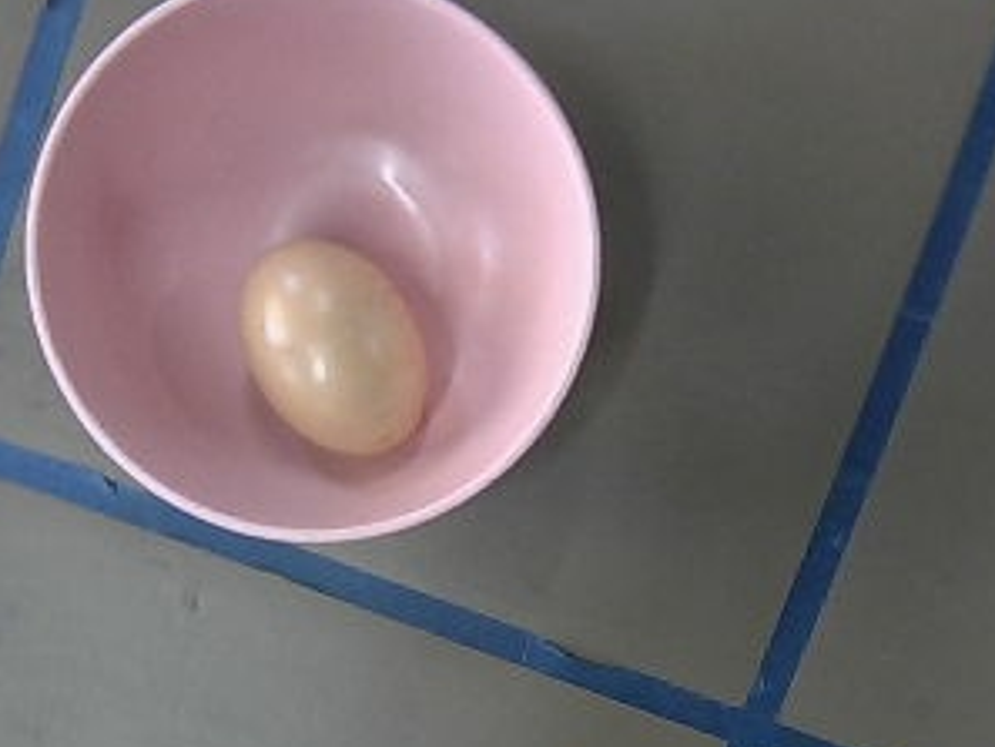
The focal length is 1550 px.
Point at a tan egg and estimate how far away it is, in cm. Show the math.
Location: (326, 323)
Edges: (333, 242), (333, 450)
Apparent size = 450 - 242 = 208 px
True size ≈ 5.2 cm
Distance = focal length · true size / apparent size = 1550 · 5.2 / 208 = 38.8 cm
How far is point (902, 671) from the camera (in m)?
0.424
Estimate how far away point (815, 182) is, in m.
0.411
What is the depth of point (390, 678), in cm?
42.8
